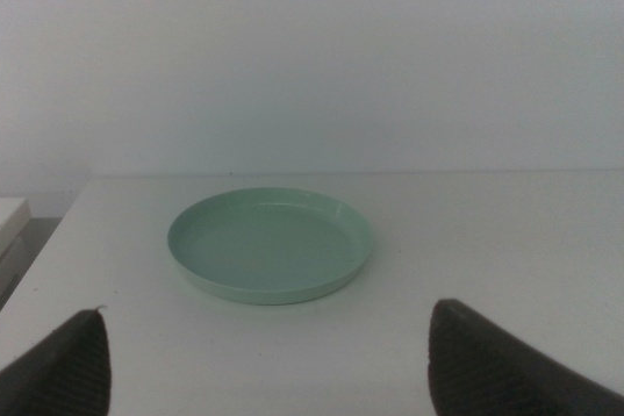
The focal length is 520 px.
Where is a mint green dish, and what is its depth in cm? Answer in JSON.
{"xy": [271, 243], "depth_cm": 48.4}
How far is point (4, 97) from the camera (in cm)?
59.1
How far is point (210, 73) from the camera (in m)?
0.580
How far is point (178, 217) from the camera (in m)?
0.497
